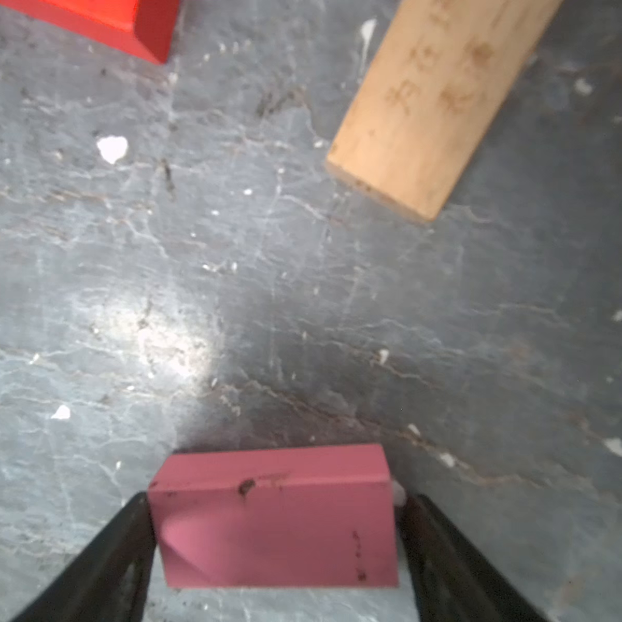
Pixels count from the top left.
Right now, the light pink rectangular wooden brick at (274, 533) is 1.3 centimetres from the gripper tips.
